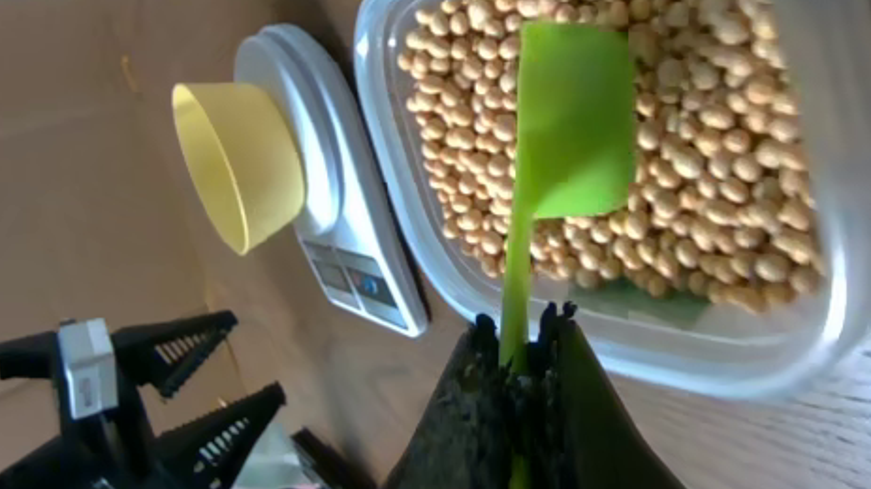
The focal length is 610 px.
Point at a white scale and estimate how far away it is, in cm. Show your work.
Location: (347, 232)
Edges: (270, 27), (389, 328)
Apparent size = sqrt((389 - 270)^2 + (328 - 27)^2) = 324 px
Real size ≈ 22.0 cm
Distance = focal length * real size / apparent size = 610 * 22.0 / 324 = 41.4 cm
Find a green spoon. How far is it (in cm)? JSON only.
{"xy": [552, 177], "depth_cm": 11.7}
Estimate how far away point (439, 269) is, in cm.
21.3
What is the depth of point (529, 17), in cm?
17.4
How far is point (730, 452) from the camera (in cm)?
23.5
